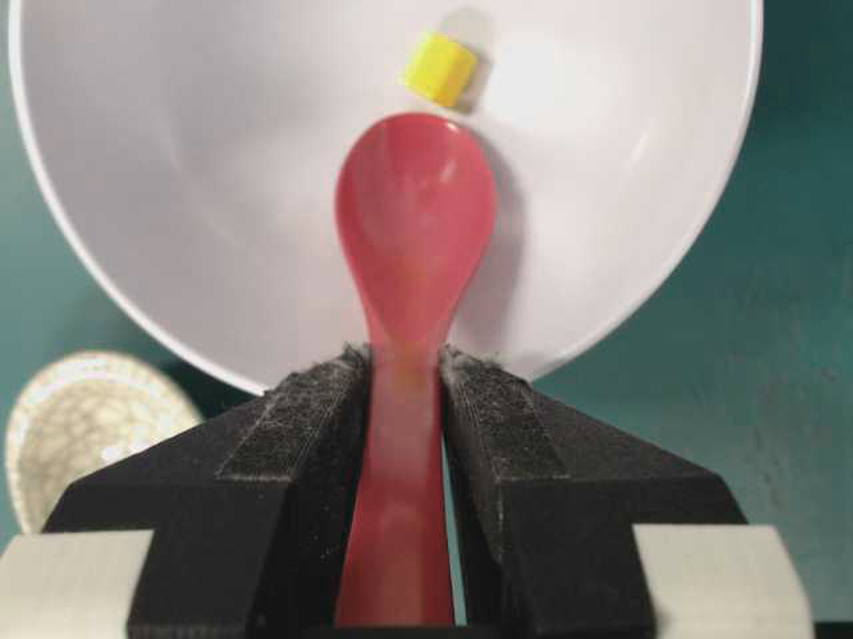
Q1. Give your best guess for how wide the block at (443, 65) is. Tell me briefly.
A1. 16 mm

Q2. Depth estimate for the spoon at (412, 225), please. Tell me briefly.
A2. Maybe 191 mm.

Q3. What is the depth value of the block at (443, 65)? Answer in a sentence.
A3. It's roughly 199 mm from the lens.

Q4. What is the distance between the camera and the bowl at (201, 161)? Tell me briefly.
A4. 207 mm.

